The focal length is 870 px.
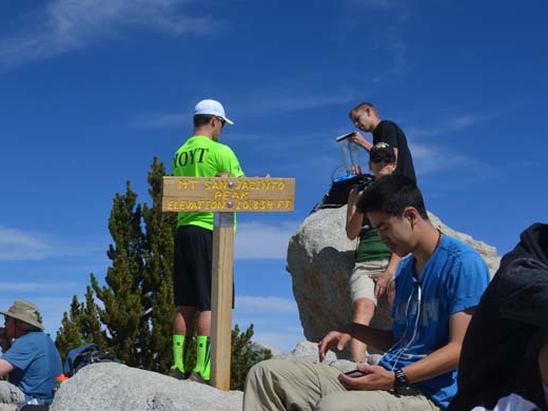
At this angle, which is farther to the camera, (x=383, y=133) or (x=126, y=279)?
(x=126, y=279)

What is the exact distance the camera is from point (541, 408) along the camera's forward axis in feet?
12.5

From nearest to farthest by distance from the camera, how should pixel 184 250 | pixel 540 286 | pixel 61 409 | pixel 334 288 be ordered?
1. pixel 540 286
2. pixel 61 409
3. pixel 184 250
4. pixel 334 288

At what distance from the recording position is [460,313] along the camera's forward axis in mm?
4780

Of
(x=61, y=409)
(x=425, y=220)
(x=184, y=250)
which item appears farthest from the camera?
(x=184, y=250)

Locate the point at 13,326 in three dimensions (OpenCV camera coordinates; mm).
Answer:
(-2824, 1308, 9332)

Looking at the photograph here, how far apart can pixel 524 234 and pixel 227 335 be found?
4754 mm

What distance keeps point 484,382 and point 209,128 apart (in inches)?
213

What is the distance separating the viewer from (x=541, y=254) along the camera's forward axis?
3.96 metres

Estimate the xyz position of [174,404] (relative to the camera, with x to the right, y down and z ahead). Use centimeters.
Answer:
(-79, 158, 693)

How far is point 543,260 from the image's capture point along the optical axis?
394 cm

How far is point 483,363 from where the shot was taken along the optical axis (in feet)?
13.5

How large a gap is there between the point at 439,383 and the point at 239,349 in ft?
34.0

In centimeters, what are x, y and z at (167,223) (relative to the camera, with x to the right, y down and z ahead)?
(-191, 33, 1545)

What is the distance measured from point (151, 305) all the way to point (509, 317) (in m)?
11.7

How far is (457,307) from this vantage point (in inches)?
189

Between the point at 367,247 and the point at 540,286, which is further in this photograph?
the point at 367,247

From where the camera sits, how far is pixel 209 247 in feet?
29.0

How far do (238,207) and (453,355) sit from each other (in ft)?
13.8

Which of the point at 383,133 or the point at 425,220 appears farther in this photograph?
the point at 383,133

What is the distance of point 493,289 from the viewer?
400 cm

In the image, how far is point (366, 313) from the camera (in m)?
8.63

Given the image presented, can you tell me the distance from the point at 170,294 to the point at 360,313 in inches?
270
